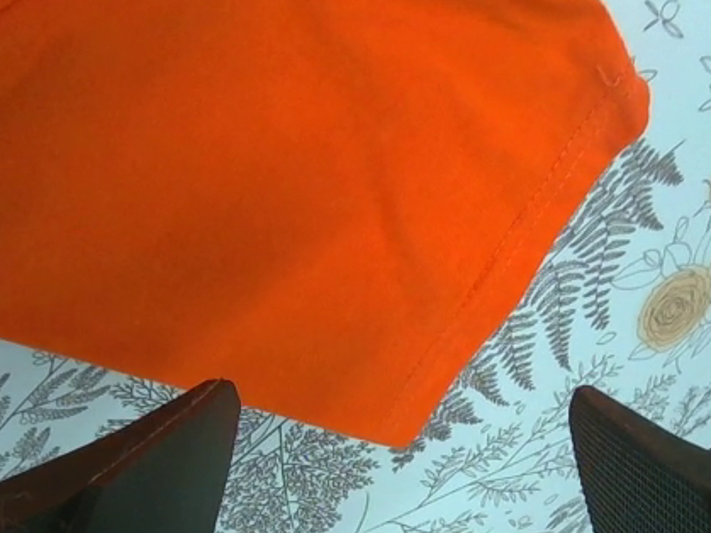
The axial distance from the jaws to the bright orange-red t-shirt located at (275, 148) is 7 cm.
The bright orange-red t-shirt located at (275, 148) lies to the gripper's left.
